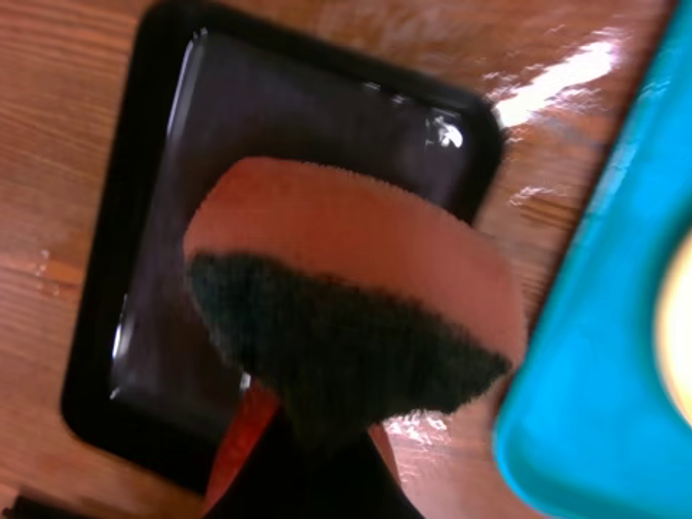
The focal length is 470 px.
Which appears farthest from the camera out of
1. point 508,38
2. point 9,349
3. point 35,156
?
point 9,349

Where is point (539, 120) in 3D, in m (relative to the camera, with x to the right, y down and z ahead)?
(0.099, -0.071, 0.246)

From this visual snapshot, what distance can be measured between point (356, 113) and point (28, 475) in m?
0.37

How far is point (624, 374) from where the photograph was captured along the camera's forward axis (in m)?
0.27

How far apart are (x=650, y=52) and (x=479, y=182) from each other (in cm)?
9.9

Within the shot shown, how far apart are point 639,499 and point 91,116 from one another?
402mm

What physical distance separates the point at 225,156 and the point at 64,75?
112 mm

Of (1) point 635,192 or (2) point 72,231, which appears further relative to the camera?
(2) point 72,231

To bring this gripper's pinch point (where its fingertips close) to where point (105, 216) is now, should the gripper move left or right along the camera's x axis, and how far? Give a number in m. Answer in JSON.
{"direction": "left", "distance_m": 0.123}

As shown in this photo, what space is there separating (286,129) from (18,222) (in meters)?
0.19

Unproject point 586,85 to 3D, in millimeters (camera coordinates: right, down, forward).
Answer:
(119, -87, 240)

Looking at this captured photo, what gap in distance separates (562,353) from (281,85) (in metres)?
0.22

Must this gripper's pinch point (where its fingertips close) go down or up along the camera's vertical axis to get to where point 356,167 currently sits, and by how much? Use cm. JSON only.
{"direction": "up", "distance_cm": 8.4}

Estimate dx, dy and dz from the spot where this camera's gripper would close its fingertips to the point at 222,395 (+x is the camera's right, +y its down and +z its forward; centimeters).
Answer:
(-7.5, 5.7, 21.2)

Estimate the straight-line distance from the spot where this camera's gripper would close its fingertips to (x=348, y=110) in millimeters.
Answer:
196

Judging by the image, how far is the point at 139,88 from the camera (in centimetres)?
23.7

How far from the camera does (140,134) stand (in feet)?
0.83

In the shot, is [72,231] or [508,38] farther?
[72,231]

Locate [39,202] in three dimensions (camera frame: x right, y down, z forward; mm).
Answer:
(-199, -37, 290)

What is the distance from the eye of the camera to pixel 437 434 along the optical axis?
0.30 metres

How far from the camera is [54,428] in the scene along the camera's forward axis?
1.091 feet

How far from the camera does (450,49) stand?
243mm

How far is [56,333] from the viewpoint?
313 millimetres

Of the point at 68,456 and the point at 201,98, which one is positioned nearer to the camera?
the point at 201,98

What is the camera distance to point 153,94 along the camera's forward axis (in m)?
0.25

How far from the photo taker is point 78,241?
0.29 m

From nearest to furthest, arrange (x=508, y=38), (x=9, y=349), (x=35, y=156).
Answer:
(x=508, y=38), (x=35, y=156), (x=9, y=349)
